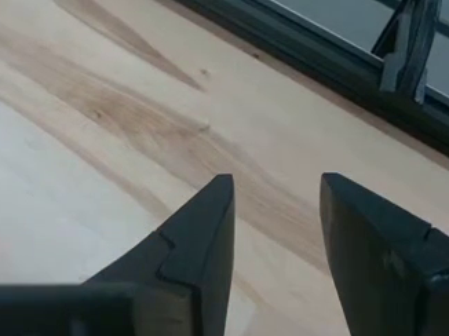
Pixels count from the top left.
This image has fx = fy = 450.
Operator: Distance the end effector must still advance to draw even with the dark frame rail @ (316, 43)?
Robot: 0.155 metres
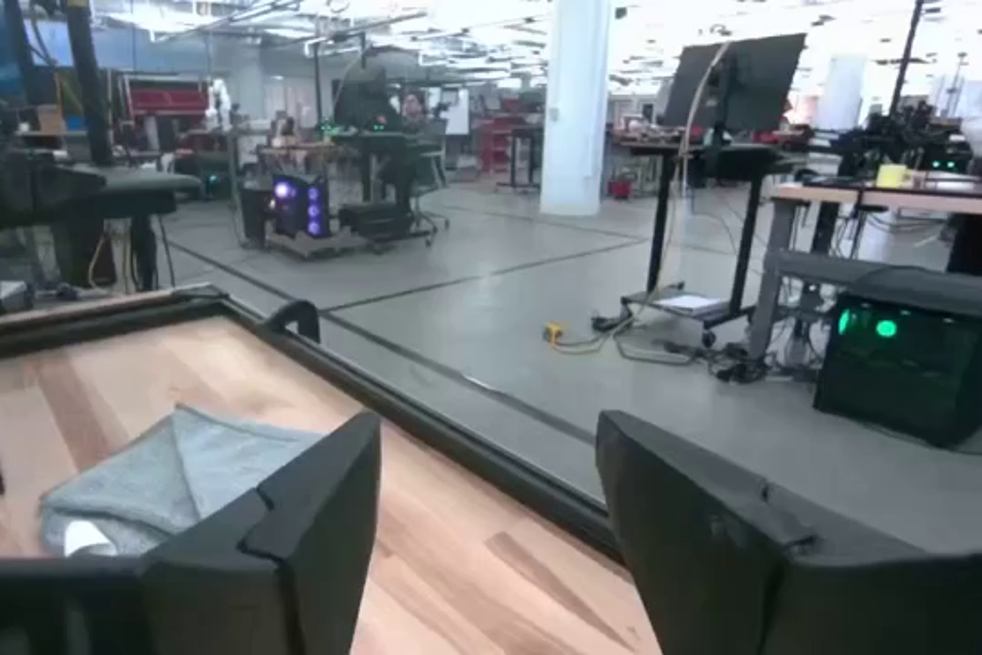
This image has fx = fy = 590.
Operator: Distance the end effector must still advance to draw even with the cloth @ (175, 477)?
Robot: 0.251 metres
